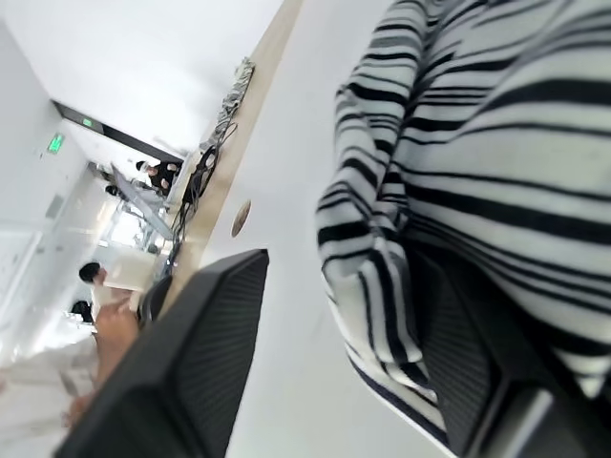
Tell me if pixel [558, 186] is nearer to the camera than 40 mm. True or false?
false
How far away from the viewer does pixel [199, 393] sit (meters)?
0.060 m
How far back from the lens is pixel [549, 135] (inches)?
2.9 in
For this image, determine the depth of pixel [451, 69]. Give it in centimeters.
11.6 cm
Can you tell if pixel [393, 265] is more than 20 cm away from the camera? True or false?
false
